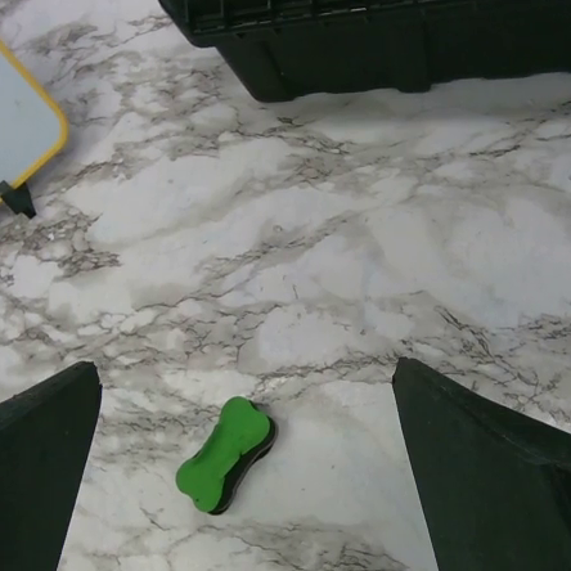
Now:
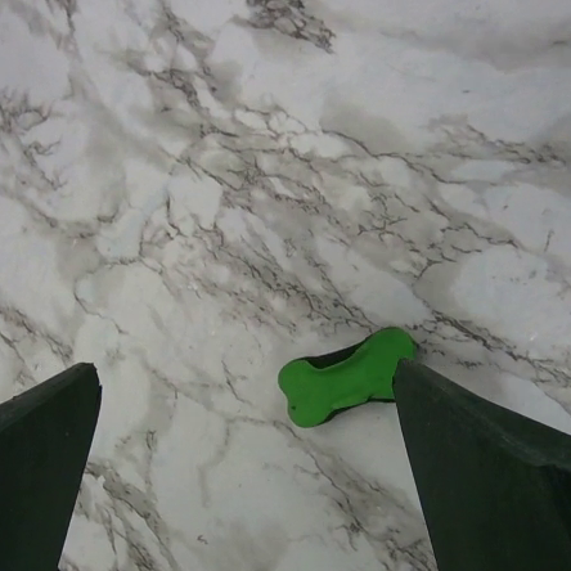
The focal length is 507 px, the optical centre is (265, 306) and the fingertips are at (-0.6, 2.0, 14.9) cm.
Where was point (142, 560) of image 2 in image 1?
out of view
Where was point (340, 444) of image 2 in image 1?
[251, 512]
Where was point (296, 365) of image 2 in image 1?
[184, 468]
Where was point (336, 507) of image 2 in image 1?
[275, 566]
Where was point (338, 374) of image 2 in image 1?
[212, 451]
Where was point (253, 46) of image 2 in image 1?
[73, 288]
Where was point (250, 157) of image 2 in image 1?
[98, 353]
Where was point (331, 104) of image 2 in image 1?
[134, 293]
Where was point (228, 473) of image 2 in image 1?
out of view
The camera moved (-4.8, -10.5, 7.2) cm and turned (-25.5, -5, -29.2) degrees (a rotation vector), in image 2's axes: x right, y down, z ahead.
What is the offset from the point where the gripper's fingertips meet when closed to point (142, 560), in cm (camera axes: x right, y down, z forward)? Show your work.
Match in image 1: out of view, so can't triangulate
Estimated depth ≈ 32.6 cm
Right of the camera ≈ -8.1 cm
Down from the camera ≈ 16.5 cm
From the fingertips = (right, down, depth) − fingertips = (-8.1, 16.5, 32.6) − (-0.6, 2.0, 14.9) = (-7.5, 14.5, 17.7) cm
Between the fingers? no
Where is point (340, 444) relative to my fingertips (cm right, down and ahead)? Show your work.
Match in image 1: (251, 512)
Lens distortion: small
Corrected for the turn = (251, 512) rotated by (25.5, 5, 29.2) degrees = (256, 265)
Disparity in y = 265 − 444 = -179 px
Pixels from centre = 265 − 306 = -41 px
Depth = (focal length × move down − pixels from centre × move ahead) ÷ disparity = (507 × (-10.5) − (-41) × 7.2) ÷ (-179) = (-5323.5 − (-295.2)) ÷ (-179) = -5028.3 ÷ (-179) = 28.1 cm
Right of the camera = (x − centre x) × depth ÷ focal length = (340 − 265) × 28.1 ÷ 507 = 4.2 cm
Down from the camera = (y − centre y) × depth ÷ focal length = (444 − 306) × 28.1 ÷ 507 = 7.6 cm
From the fingertips = (right, down, depth) − fingertips = (4.2, 7.6, 28.1) − (-0.6, 2.0, 14.9) = (4.8, 5.6, 13.2) cm
Between the fingers? no
